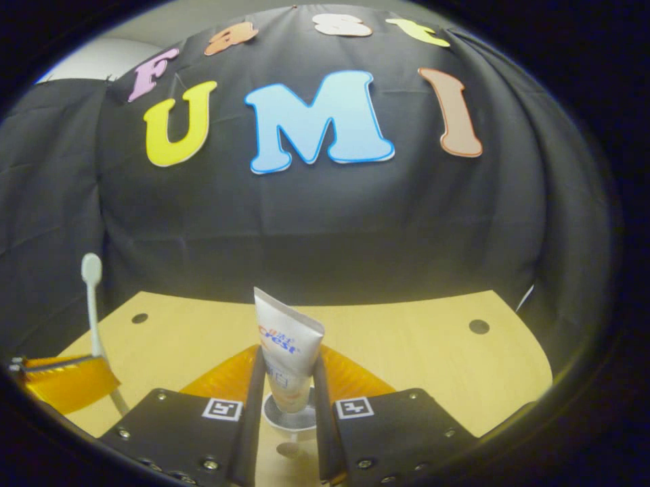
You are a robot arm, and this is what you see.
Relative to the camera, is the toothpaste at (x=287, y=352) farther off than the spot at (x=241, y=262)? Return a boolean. false
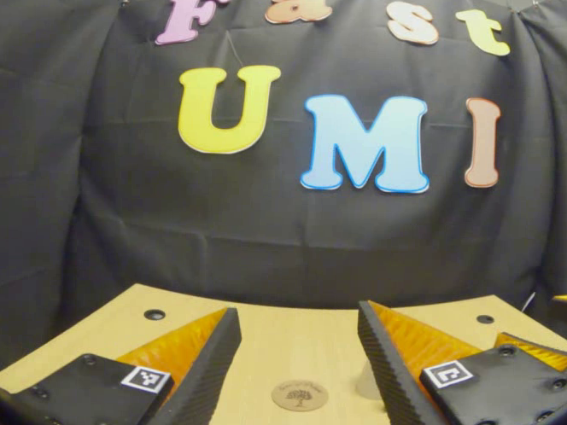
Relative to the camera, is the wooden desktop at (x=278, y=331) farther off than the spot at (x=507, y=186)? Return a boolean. false
